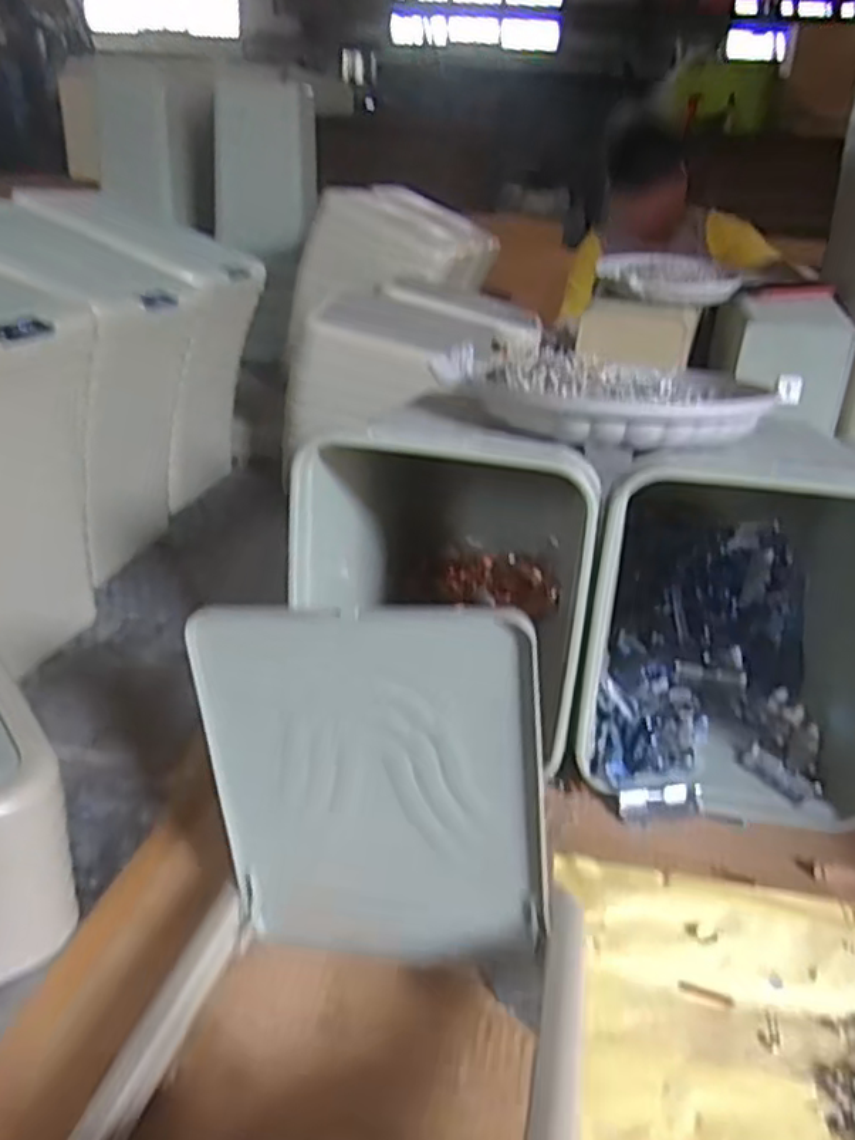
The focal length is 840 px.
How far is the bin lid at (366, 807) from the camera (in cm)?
44.4
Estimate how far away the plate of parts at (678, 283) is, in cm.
143.4
